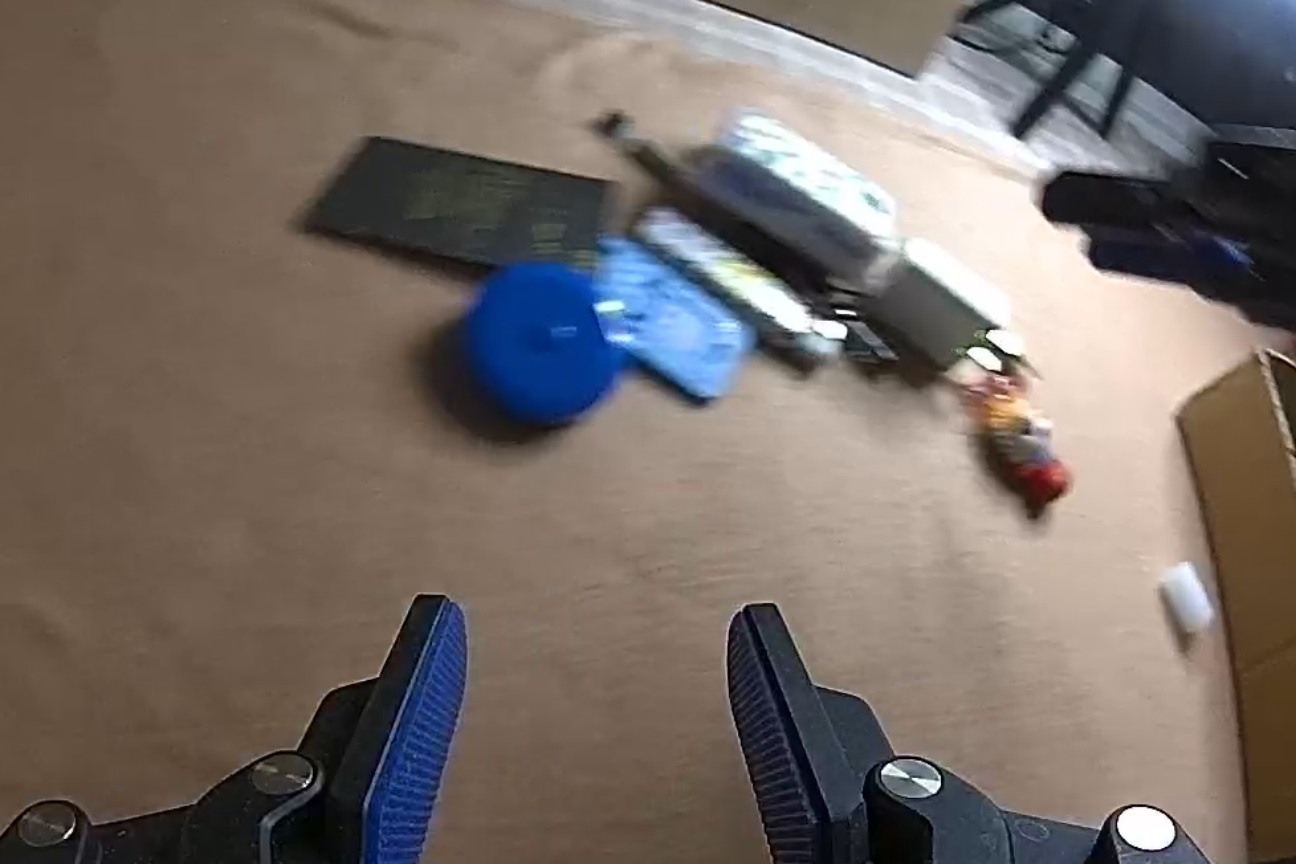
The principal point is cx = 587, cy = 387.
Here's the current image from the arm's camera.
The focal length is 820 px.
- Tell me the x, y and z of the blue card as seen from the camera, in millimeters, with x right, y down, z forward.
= 26, -26, 269
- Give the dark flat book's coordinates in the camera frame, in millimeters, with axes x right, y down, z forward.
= -45, -66, 265
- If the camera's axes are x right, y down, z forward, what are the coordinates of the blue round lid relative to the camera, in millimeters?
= -18, -17, 237
